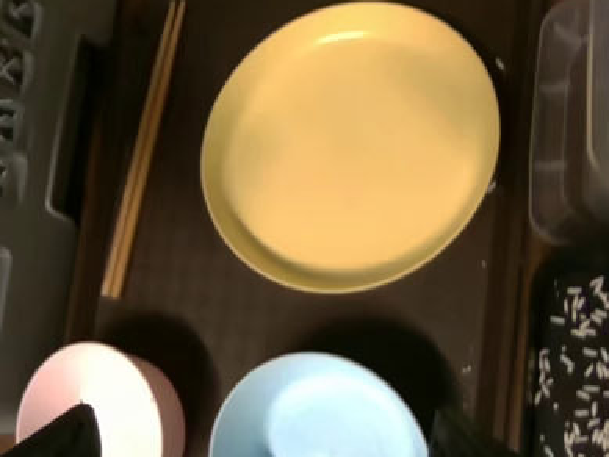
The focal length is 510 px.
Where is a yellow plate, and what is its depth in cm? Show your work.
Position in the image: (351, 135)
Edges: (240, 257), (461, 36)
Apparent size = √((461 − 240)² + (257 − 36)²) = 313 px
Actual size ≈ 18.5 cm
Depth = focal length × actual size ÷ apparent size = 510 × 18.5 ÷ 313 = 30.1 cm
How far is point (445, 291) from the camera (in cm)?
29.1
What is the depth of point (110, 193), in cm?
40.1
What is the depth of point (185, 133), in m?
0.381
